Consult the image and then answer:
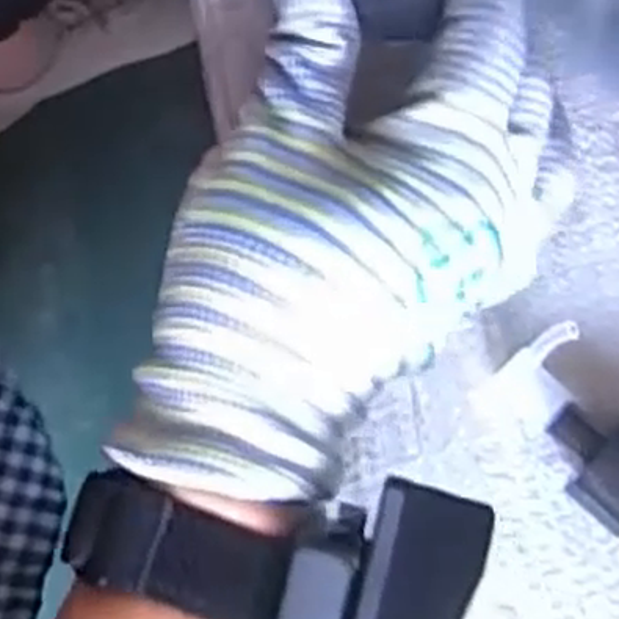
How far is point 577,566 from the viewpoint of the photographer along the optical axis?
0.346 m

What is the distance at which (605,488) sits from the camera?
32.1cm

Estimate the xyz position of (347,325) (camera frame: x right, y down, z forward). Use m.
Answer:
(0.009, 0.003, 0.268)

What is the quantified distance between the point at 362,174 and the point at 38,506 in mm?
204

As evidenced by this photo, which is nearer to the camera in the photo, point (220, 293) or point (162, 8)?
point (220, 293)

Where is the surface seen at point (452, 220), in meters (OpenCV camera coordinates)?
(0.035, -0.022, 0.274)

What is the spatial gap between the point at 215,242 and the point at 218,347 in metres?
0.026

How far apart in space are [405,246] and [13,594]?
0.697 ft

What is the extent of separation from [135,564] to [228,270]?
70 millimetres

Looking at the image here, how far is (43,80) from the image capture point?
0.699 m

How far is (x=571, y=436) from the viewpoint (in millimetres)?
329

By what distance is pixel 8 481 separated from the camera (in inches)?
16.34

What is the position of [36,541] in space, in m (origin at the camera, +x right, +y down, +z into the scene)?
(-0.096, 0.081, 0.410)

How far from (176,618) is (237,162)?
10.8 centimetres

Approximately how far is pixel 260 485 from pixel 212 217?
0.066 m

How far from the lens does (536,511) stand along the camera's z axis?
13.59 inches

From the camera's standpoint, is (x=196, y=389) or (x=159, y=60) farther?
(x=159, y=60)

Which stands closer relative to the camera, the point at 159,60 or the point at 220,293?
the point at 220,293

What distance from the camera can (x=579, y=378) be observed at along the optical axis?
0.345m

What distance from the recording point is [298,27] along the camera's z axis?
295 mm

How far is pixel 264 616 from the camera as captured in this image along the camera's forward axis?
10.51 inches
